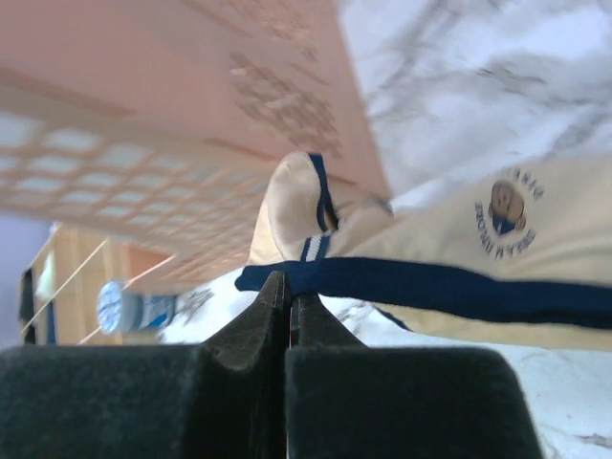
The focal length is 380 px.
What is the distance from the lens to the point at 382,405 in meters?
0.030

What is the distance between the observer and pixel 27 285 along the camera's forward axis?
735 millimetres

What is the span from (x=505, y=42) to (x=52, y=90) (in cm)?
25.6

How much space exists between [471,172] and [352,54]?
15.2cm

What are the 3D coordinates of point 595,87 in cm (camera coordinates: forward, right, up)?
(20.9, 16.2, 8.2)

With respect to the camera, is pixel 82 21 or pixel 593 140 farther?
pixel 593 140

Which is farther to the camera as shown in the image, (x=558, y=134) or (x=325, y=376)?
(x=558, y=134)

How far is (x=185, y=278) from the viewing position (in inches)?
15.74

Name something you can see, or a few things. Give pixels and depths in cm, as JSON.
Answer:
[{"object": "small round printed emblem", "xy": [504, 203], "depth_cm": 20.6}]

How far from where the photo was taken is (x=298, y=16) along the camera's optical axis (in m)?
0.270

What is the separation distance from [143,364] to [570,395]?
25.0 centimetres

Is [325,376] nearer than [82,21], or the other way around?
[325,376]

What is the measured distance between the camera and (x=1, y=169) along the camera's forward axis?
15.5cm

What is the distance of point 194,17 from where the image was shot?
0.174m

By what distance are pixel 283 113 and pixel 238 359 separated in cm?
17.0

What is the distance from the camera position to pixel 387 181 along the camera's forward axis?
290 millimetres

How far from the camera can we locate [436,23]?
27.3 centimetres

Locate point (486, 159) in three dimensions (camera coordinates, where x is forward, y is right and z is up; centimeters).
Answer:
(24.5, 11.6, 4.8)
